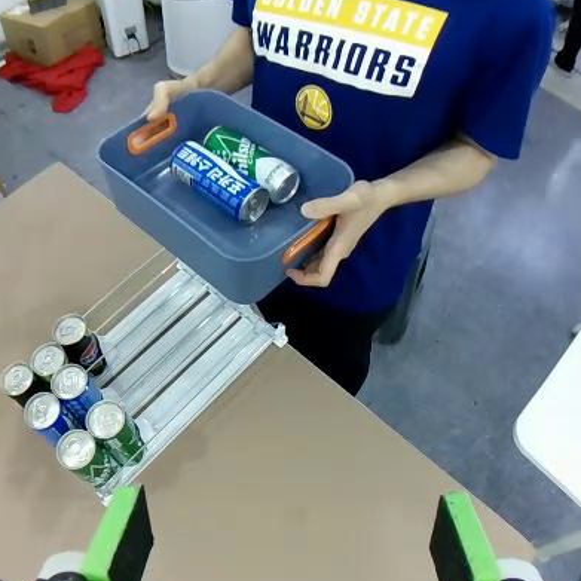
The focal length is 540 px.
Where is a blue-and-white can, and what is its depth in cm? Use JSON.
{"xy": [199, 168], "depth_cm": 63.2}
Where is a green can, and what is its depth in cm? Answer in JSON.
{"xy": [248, 158], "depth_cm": 64.5}
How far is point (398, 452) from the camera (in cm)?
77.4
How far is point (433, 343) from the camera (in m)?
1.870
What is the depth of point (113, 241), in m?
0.954
